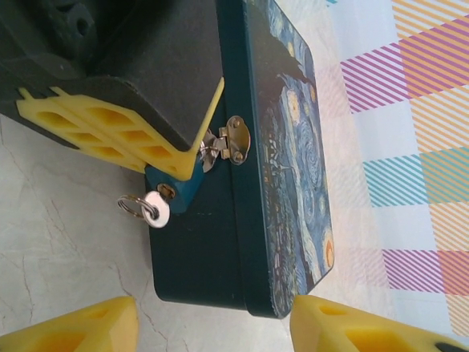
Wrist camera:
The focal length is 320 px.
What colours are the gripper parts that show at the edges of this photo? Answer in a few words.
Black and yellow
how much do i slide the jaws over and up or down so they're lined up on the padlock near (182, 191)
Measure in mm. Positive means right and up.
[-13, 16]
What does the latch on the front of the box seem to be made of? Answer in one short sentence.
The latch seems to be made of shiny metal.
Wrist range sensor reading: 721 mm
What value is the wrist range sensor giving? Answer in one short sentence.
The wrist range sensor reads 721 mm.
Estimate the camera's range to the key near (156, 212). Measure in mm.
126
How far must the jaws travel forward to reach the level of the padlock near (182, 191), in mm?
50
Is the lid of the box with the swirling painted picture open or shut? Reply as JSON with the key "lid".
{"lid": "shut"}
